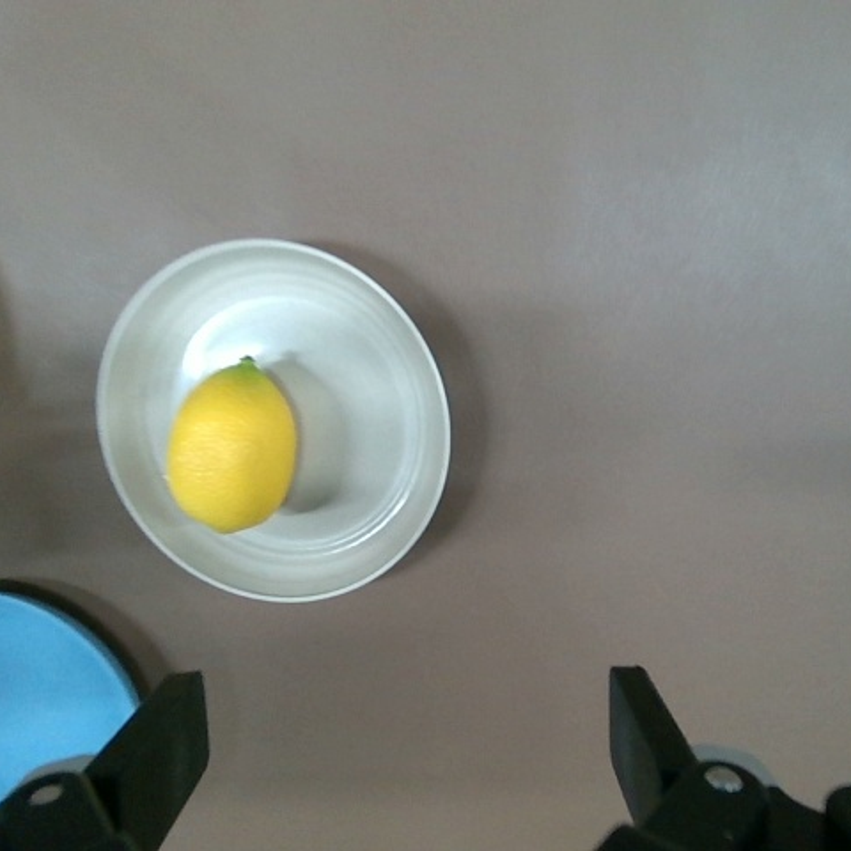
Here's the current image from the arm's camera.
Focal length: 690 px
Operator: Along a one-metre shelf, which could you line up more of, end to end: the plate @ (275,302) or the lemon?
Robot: the lemon
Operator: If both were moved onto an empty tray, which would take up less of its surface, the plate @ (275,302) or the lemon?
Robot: the lemon
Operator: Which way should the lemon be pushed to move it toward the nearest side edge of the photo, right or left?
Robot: left
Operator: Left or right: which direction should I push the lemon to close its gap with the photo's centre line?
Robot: right
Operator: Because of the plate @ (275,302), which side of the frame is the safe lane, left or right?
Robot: right
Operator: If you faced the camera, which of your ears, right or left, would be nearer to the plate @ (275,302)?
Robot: right
